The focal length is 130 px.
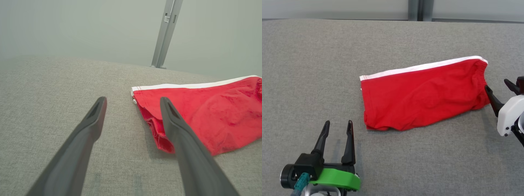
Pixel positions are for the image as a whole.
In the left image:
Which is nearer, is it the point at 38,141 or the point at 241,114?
the point at 38,141

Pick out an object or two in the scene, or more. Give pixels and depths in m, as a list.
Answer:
- garment [214, 114]: 0.232 m

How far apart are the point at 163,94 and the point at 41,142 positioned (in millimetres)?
224

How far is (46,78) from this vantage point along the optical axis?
29.3cm

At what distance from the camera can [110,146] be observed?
188 mm

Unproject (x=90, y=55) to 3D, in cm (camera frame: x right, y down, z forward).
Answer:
(-22.2, -23.5, 71.6)

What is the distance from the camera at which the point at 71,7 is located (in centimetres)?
57.5

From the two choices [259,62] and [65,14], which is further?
[259,62]

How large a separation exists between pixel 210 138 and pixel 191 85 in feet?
0.464

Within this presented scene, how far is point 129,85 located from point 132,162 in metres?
0.175

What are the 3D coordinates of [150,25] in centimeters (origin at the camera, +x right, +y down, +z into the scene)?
(9.6, -34.8, 61.8)

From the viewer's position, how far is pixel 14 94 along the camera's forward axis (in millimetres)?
243

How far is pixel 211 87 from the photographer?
30.3cm

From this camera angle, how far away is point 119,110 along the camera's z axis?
0.794 ft

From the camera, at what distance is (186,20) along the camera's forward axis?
60.8cm

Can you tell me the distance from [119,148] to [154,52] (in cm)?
62.1

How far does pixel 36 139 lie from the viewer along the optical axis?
18.1cm

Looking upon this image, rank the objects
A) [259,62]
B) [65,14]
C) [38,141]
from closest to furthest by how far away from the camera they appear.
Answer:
1. [38,141]
2. [65,14]
3. [259,62]
